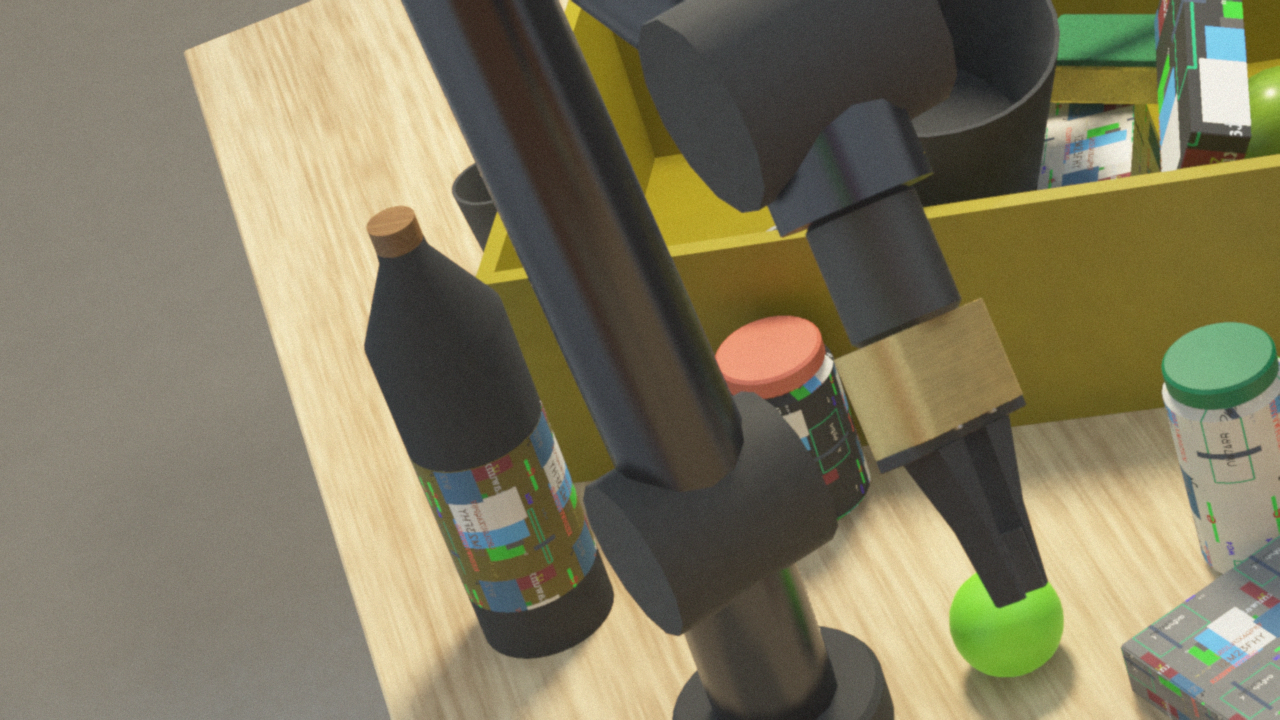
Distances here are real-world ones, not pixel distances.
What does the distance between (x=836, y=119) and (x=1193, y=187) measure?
1.905 ft

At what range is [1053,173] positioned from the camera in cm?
208.8

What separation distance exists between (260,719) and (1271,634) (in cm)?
145.9

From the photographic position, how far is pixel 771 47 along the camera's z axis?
1366 millimetres

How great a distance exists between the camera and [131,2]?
14.346 ft

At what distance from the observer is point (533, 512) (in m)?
1.93

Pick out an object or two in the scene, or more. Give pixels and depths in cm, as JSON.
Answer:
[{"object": "bottle", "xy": [482, 446], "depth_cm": 189.8}]

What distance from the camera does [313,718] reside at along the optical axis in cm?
300.1

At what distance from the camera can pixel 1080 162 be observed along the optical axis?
2.08 metres

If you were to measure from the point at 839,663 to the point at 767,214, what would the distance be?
54.9 centimetres

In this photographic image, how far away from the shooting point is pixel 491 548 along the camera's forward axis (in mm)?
1942

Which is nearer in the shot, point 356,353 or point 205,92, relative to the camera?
point 356,353

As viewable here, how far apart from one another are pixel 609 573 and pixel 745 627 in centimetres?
28.4

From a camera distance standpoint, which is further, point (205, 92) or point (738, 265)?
point (205, 92)

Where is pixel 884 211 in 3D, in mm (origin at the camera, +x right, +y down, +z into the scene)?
(108, -65, 1392)

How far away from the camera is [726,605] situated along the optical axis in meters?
1.76

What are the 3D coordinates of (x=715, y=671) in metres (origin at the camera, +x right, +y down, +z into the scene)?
(0.043, 0.177, 1.797)

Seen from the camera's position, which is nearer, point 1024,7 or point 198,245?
point 1024,7
